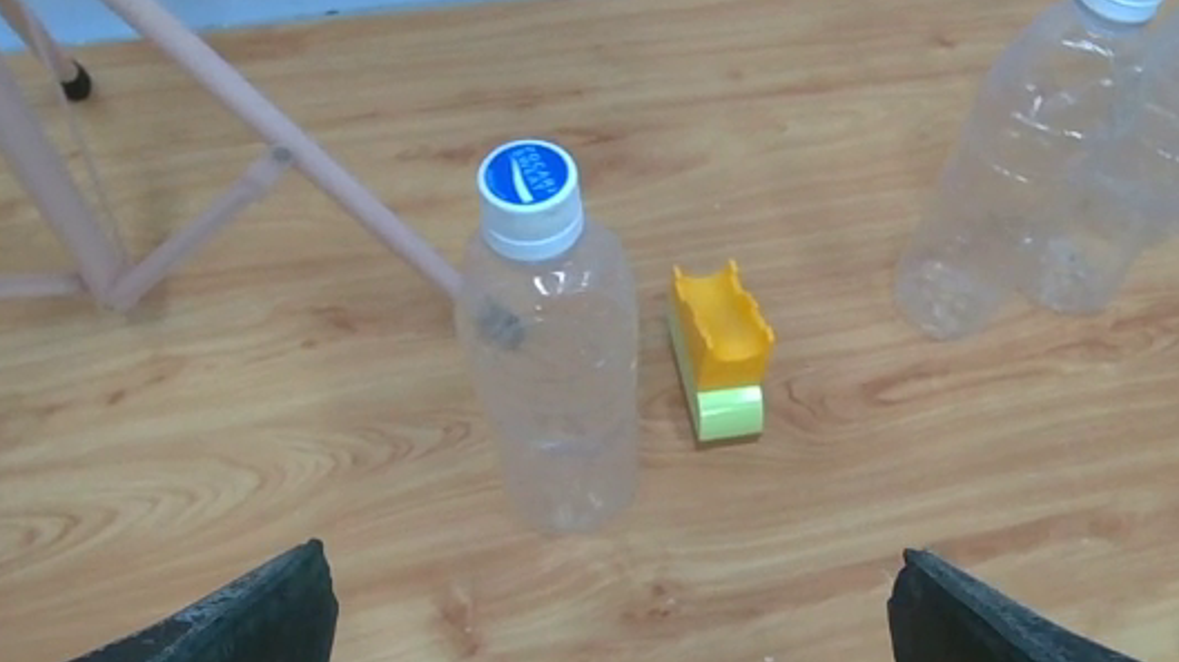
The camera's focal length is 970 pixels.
Query: With y pointing up, when moving the mouse from the small orange-and-green block @ (718, 331) to the white cap @ (529, 170), is the vertical offset negative or positive?
Result: positive
Query: Would the camera flash's light be weaker by the time it reached the small orange-and-green block @ (718, 331) than at the white cap @ (529, 170)?
Result: yes
Query: If the photo were flipped upside down, which of the white cap @ (529, 170) or the small orange-and-green block @ (718, 331) would end up nearer the top edge?
Result: the small orange-and-green block
Query: Suppose the small orange-and-green block @ (718, 331) slid a tiny bit left within the picture. Would its on-screen distance from the white cap @ (529, 170) grow?
Result: no
Query: If a ripple spread out evenly in all directions from the camera, which object would it pass second, the small orange-and-green block @ (718, 331) or the white cap @ (529, 170)?
Result: the small orange-and-green block
Query: After a left-right flip of the image, is the white cap @ (529, 170) to the right or left of the small orange-and-green block @ (718, 331)?
Result: right
